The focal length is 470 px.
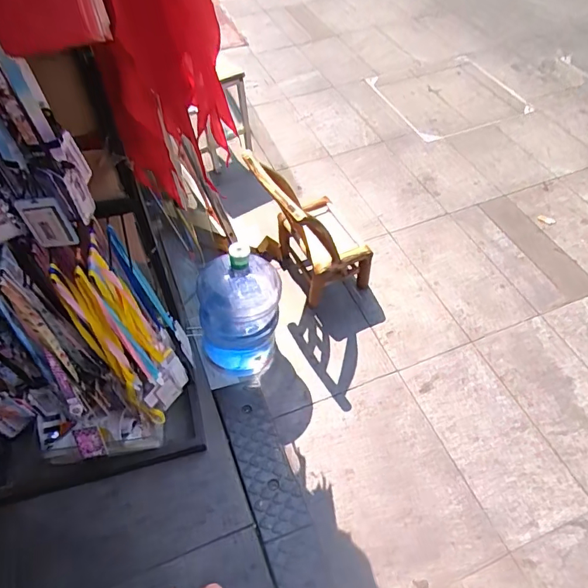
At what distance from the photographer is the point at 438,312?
5.784 feet

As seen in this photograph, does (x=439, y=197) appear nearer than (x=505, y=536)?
No

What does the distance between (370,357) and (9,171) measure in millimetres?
1206

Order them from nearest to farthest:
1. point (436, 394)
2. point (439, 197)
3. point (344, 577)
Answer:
point (344, 577)
point (436, 394)
point (439, 197)

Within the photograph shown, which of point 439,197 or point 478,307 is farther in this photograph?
point 439,197

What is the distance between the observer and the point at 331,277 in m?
1.70

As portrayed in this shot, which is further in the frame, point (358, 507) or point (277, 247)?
point (277, 247)

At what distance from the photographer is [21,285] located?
3.192 feet

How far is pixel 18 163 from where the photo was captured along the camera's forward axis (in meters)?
0.80

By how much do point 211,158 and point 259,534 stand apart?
1.79 meters

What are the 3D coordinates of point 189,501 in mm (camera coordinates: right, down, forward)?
(-288, 573, 1291)

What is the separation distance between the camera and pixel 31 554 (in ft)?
3.97

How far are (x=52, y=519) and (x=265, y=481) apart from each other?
0.58m

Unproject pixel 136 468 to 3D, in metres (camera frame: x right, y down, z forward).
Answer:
(-0.451, 0.500, 1.339)

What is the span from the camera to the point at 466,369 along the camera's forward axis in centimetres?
159.8

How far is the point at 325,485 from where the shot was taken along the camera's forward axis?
1362 millimetres

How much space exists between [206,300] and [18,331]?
0.48 m

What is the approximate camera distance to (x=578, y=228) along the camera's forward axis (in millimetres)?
2094

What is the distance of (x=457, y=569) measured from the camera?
1.23m

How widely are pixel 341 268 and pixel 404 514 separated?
80.1cm

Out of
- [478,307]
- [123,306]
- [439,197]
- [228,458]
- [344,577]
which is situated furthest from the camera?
[439,197]

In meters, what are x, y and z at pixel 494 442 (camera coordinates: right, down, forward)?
(0.618, 0.458, 1.437)

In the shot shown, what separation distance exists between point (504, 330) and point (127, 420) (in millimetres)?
1318
